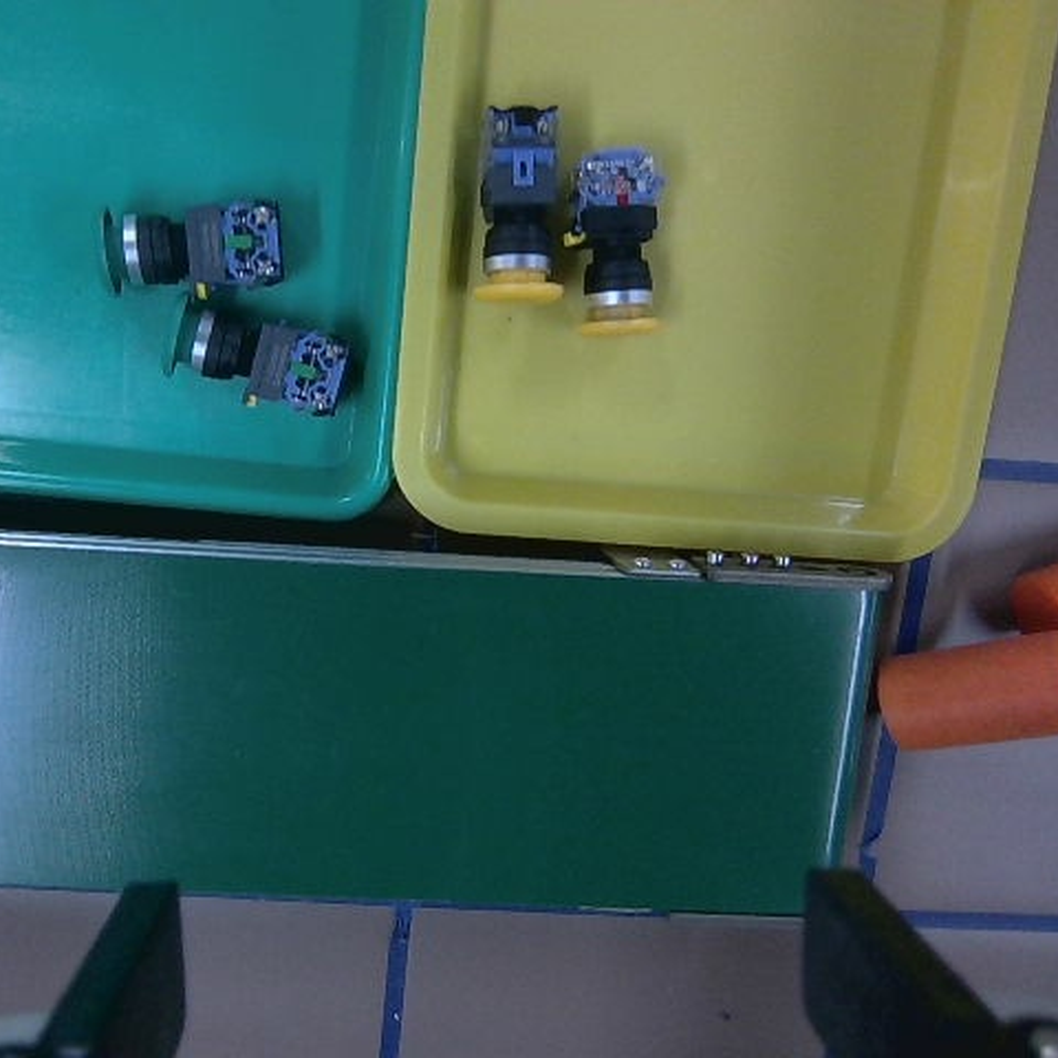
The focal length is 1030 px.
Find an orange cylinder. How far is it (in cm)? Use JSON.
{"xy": [1006, 688], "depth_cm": 45.6}
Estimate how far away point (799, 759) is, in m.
0.436
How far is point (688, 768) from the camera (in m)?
0.434
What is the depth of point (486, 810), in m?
0.434
